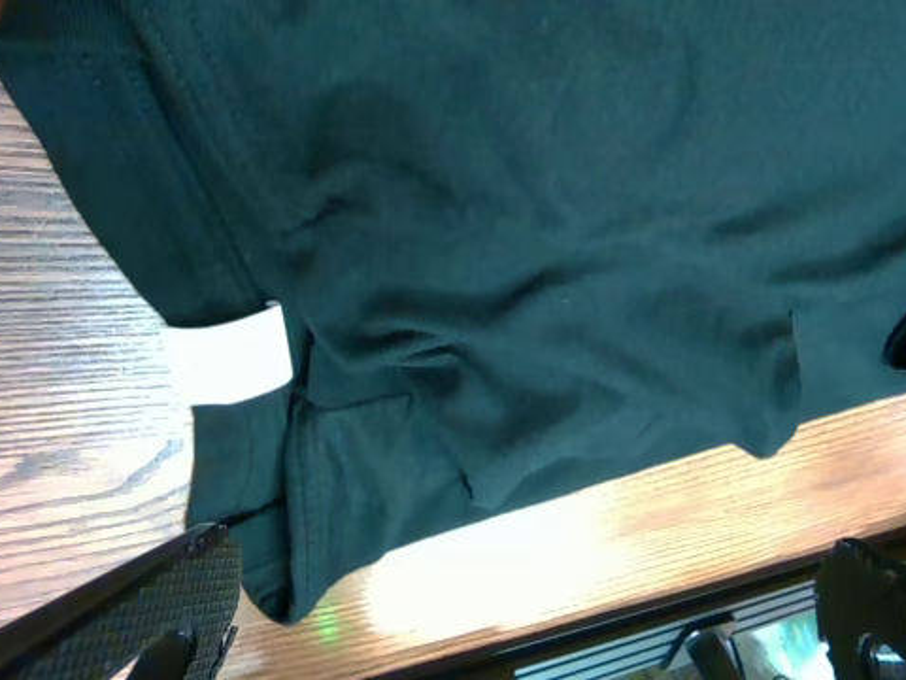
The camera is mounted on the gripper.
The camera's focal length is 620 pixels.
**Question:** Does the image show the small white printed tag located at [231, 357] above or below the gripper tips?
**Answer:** In the image, the small white printed tag located at [231, 357] is above the gripper tips.

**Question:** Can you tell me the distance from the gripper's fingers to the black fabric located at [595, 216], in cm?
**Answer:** 13.4 centimetres in a straight line.

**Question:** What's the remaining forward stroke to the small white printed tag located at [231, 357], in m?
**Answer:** That'd be 0.094 metres.

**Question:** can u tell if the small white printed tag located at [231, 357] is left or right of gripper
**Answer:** From what I can see, left.

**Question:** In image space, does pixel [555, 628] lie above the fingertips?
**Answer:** No.

